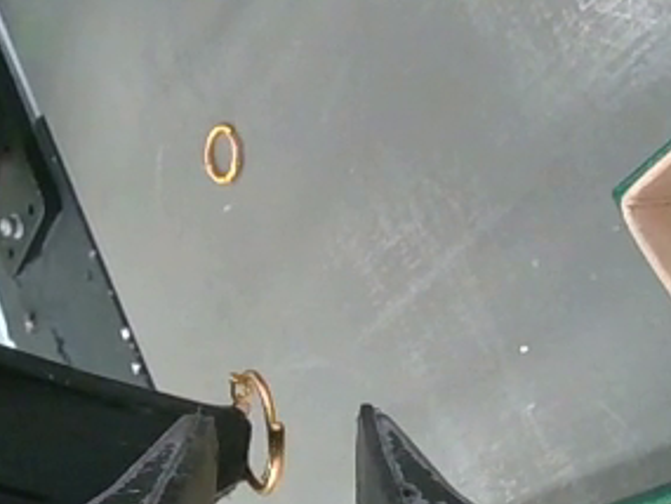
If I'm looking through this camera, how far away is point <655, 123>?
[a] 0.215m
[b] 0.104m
a

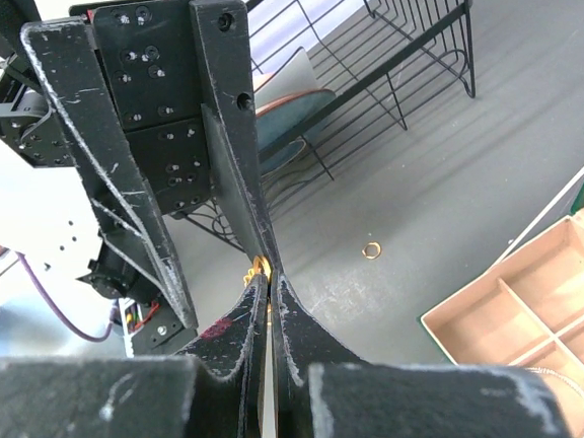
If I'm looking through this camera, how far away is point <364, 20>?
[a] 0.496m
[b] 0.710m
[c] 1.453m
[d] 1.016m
b

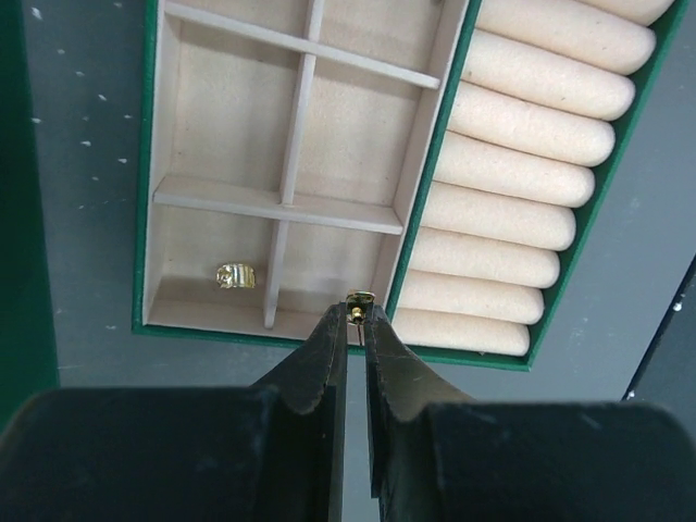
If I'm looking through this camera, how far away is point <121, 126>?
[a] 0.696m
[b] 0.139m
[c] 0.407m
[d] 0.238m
b

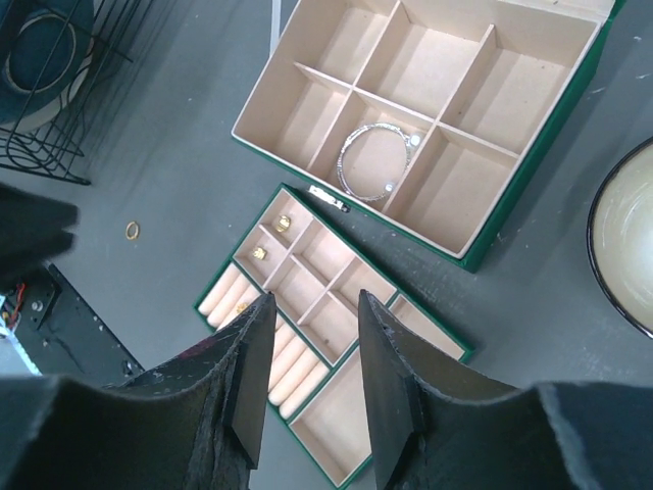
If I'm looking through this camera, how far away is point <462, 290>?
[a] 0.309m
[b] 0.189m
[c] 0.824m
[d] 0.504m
a

